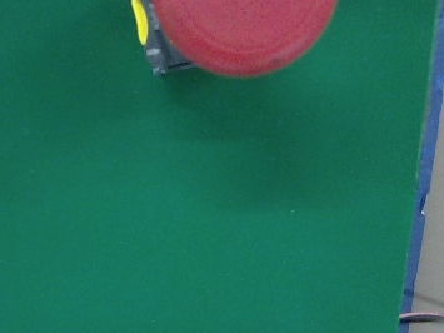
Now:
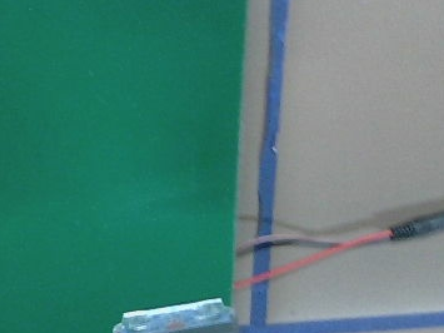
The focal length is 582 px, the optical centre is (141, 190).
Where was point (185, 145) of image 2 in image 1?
[351, 219]
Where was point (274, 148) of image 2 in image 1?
[423, 211]
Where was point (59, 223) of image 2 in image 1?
[196, 298]
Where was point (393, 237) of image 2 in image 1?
out of view
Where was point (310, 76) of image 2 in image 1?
out of view
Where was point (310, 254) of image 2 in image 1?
out of view
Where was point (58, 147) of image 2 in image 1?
[203, 212]
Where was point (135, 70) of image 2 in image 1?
[300, 129]
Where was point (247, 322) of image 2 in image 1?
out of view
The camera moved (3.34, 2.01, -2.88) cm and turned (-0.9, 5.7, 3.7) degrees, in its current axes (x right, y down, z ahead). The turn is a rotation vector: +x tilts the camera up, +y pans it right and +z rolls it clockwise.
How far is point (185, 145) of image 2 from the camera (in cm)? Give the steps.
In image 1: (351, 219)
Lens distortion: small
With the camera's turn undone = (351, 219) rotated by (0.9, -5.7, -3.7) degrees = (289, 198)
Disparity in x = 289 - 185 = 104 px
Pixels from centre = 289 - 141 = 148 px
Depth = (focal length · move right - pixels from centre · move ahead) / disparity = (582 · 3.34 - 148 · (-2.88)) / 104 = (1943.88 - (-426.24)) / 104 = 2370.12 / 104 = 22.8 cm
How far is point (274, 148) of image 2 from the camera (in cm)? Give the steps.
In image 1: (423, 211)
Lens distortion: small
With the camera's turn undone = (423, 211) rotated by (0.9, -5.7, -3.7) degrees = (355, 186)
Disparity in x = 355 - 274 = 81 px
Pixels from centre = 355 - 141 = 214 px
Depth = (focal length · move right - pixels from centre · move ahead) / disparity = (582 · 3.34 - 214 · (-2.88)) / 81 = (1943.88 - (-616.32)) / 81 = 2560.2 / 81 = 31.6 cm
